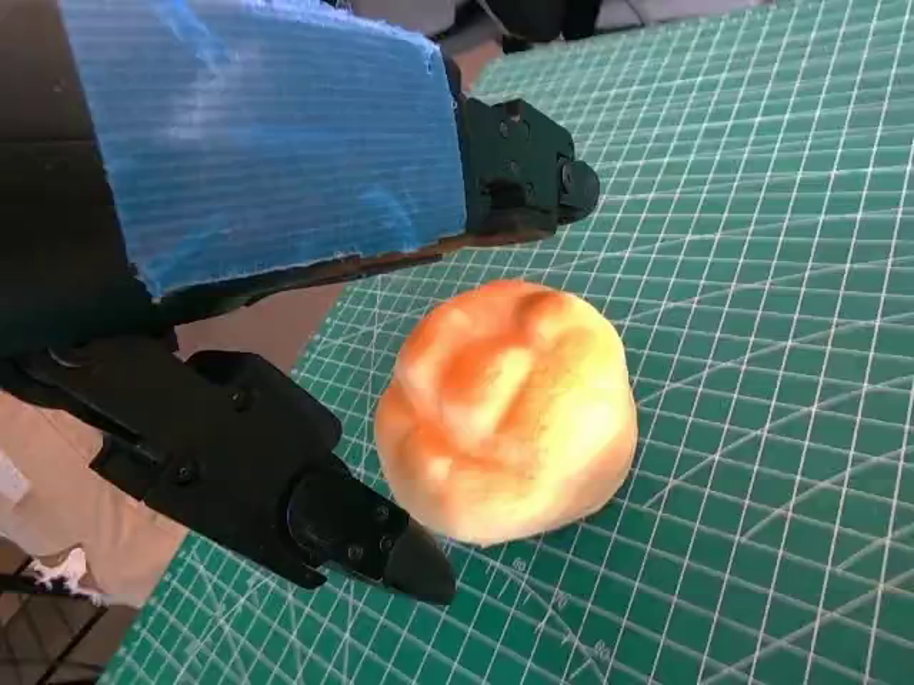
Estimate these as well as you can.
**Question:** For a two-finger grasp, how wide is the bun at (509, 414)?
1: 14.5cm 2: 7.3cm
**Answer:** 2

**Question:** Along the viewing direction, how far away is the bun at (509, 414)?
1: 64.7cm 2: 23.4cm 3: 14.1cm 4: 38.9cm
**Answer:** 3

